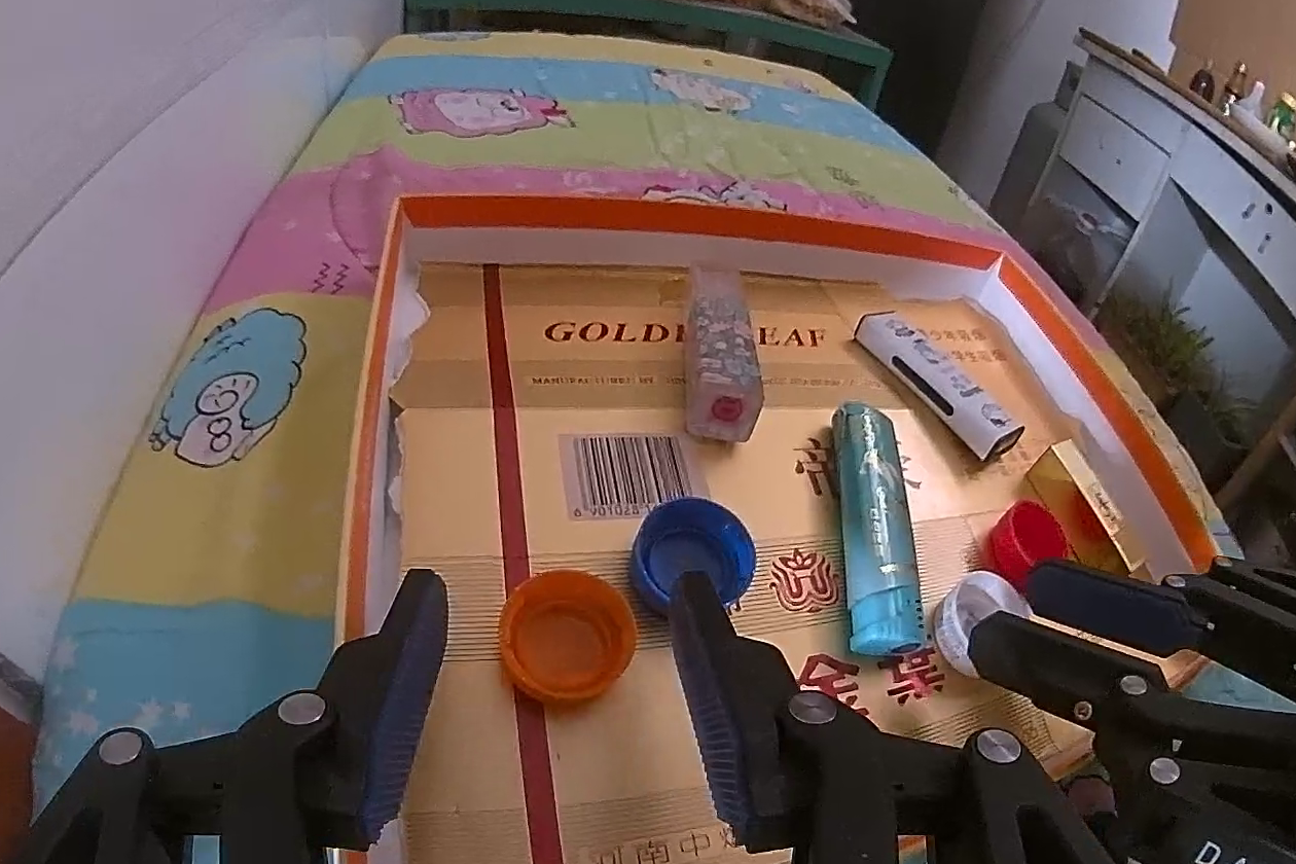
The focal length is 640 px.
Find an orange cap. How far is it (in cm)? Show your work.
Pixel: (568, 641)
Edges: (499, 638), (638, 638)
Size in pixels = 638 - 499 = 139 px
True size ≈ 3.1 cm
Depth = focal length × true size / size in pixels = 640 × 3.1 / 139 = 14.3 cm
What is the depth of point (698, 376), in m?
0.179
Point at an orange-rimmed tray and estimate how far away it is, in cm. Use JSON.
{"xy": [370, 500], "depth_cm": 14.5}
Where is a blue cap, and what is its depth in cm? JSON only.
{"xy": [694, 553], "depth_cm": 15.4}
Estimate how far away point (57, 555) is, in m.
0.130
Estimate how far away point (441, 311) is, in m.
0.226
